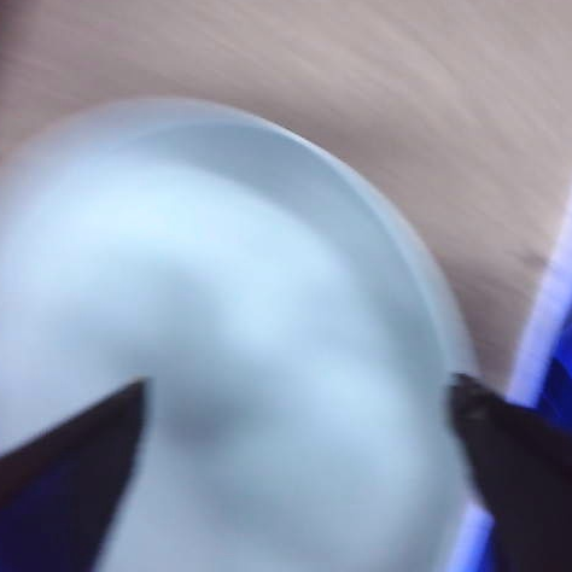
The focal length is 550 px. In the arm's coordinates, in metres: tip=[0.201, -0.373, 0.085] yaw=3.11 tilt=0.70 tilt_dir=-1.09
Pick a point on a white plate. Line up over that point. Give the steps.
White plate: pixel (173, 240)
Going straight down, the gripper lands at: (371, 399)
Gap right in the picture ≈ -0.070 m
Gap up in the picture ≈ 0.061 m
Picture right, in the arm's axes = (cos(yaw), sin(yaw)) = (cos(3.11), sin(3.11)) = (-1.000, 0.032)
Picture up, in the arm's axes = (-sin(yaw), cos(yaw)) = (-0.032, -1.000)
Move = gap right × picture right + gap up × picture up = -0.070 × (-1.000, 0.032) + 0.061 × (-0.032, -1.000) = (0.068, -0.063) m
Goal = tip + move = (0.201, -0.373) + (0.068, -0.063) = (0.269, -0.436) m
Distance to move = √(0.068² + (-0.063)²) = 0.093 m
Lined up to begin with (within 0.02 m)? 0.093 ≥ 0.02, so no
